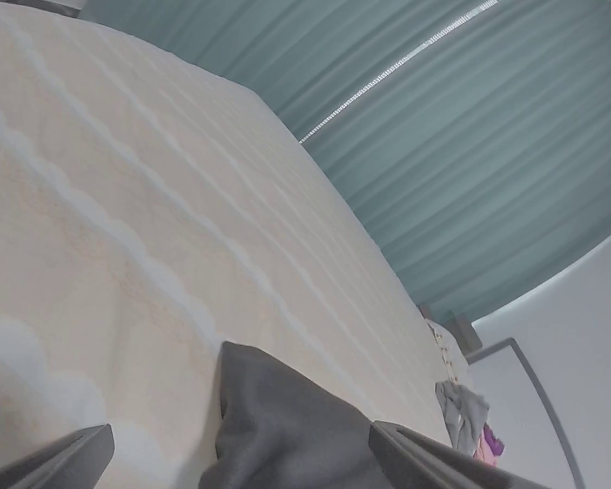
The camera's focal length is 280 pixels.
- Calculate the distance from the surface at 188,296 to the surface at 266,145.
- 517mm
- Find the distance between the surface at 149,221 and the camera.
- 153mm
- How far is the surface at 113,444 from where the picture was taken?
- 66mm
- For the surface at 289,252 and the surface at 477,195, whose distance to the camera is larger?
- The surface at 477,195
